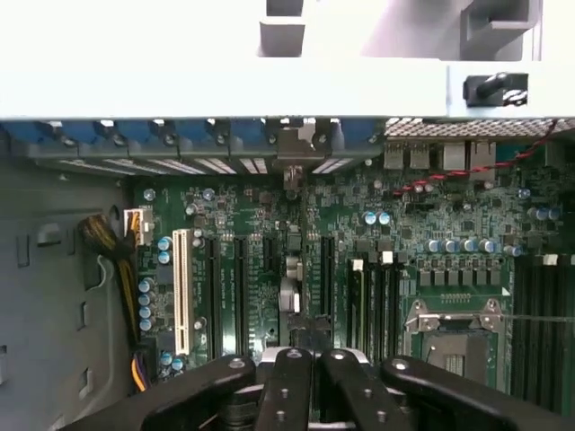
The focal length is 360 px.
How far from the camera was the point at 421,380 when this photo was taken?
0.094 meters

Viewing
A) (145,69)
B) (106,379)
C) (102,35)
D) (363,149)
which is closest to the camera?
(145,69)

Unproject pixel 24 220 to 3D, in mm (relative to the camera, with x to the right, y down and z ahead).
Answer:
(-114, 0, 152)

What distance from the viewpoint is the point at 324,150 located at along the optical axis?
0.147 m

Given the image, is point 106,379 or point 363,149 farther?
point 106,379

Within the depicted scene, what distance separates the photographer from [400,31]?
26.3cm

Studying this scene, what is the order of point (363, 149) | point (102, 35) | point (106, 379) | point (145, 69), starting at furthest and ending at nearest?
point (102, 35), point (106, 379), point (363, 149), point (145, 69)

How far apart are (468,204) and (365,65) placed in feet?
0.596

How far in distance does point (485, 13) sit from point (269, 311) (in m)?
0.262

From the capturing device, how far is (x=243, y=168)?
205 mm

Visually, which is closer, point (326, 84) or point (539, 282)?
point (326, 84)

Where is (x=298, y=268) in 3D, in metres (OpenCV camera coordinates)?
(0.008, 0.033, 0.240)

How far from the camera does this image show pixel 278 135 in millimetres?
144

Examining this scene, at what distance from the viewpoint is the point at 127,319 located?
0.807 ft

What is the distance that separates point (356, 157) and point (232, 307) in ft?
0.498

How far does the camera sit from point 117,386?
235 mm

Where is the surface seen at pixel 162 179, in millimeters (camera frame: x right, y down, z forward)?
(-88, -29, 251)

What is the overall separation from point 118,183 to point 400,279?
209 mm

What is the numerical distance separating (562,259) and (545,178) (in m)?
0.061

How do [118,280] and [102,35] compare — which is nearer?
[118,280]

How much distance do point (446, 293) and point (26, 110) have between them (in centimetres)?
26.5

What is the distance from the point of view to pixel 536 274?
0.260 metres

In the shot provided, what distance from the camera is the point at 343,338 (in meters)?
0.257
